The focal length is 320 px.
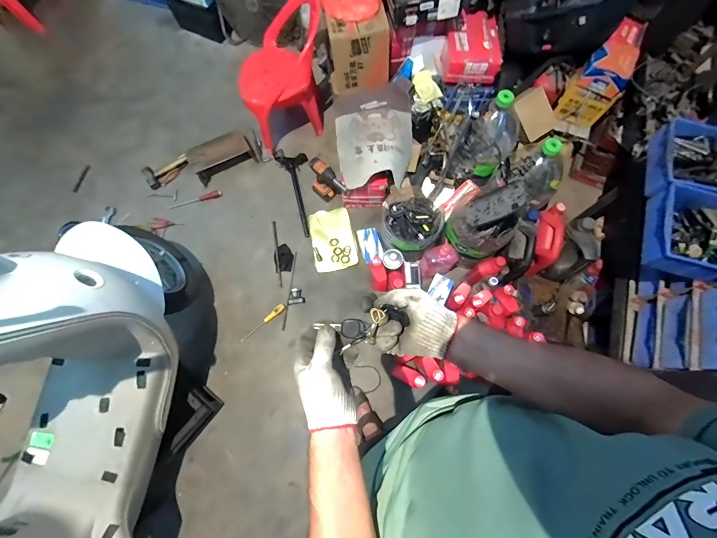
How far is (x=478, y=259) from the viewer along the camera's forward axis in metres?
1.37

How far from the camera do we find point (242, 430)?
131.9 centimetres

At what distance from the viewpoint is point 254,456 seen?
1313 mm

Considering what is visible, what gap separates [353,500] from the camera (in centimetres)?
35.8

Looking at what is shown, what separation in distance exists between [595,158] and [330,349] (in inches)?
75.95

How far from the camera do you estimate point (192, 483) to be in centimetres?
126.9

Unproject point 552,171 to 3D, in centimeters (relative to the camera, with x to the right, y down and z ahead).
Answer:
(78.4, -39.3, 128.0)

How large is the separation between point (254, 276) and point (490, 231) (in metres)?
1.08

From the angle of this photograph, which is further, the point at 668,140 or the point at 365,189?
the point at 365,189

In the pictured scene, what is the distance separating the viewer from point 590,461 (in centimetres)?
24.3

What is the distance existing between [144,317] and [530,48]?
1875 millimetres

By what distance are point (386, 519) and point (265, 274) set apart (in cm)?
129.1

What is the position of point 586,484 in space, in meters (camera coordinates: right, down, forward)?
(0.161, 0.152, 0.223)

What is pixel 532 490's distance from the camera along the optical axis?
9.40 inches

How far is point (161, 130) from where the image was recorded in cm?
190.6

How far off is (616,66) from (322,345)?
71.28 inches

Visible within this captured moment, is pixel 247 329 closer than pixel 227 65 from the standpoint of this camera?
Yes

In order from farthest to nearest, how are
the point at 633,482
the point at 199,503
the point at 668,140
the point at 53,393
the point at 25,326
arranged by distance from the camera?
the point at 199,503 > the point at 53,393 > the point at 668,140 > the point at 25,326 > the point at 633,482

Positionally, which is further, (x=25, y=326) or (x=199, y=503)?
(x=199, y=503)

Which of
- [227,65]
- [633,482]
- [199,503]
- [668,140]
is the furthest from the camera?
[227,65]

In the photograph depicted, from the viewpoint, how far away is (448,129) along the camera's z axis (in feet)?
4.55

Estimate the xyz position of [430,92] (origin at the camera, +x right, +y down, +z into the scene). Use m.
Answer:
(0.339, -0.835, 1.501)

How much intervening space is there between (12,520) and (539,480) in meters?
1.28
